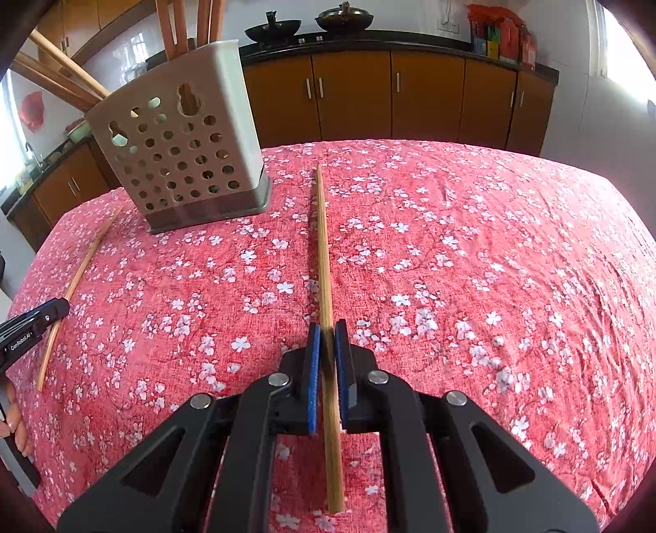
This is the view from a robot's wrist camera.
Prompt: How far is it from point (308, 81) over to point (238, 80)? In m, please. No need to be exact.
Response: 1.13

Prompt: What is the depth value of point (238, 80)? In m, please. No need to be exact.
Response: 0.14

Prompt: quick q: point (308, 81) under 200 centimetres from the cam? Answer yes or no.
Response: Yes.

